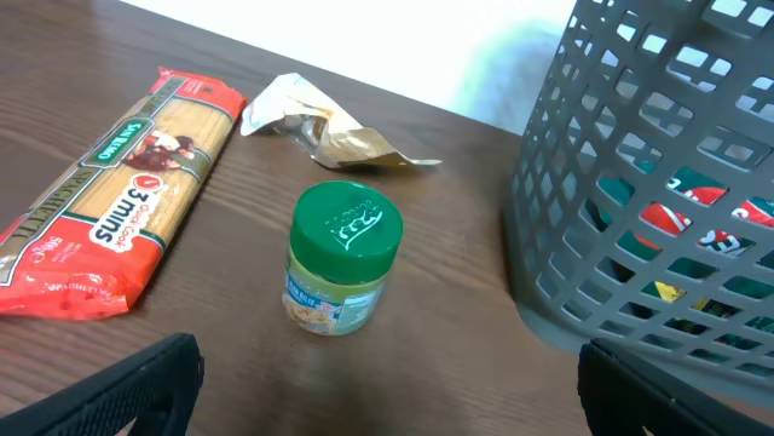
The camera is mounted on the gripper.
The real-world distance between the green-lidded jar located at column 347, row 222 and the pale wrapper located at column 292, row 107 is approximately 0.23 m.
The real-world width of the green-lidded jar located at column 347, row 222 is close to 0.06 m.
Along the camera's viewing axis, the long red pasta packet located at column 85, row 244 is 0.23 m out.
The overall length of the green-lidded jar located at column 347, row 222 works out to 0.10 m.
For the green-lidded jar located at column 347, row 222 versus the pale wrapper, closer to the camera is the green-lidded jar.
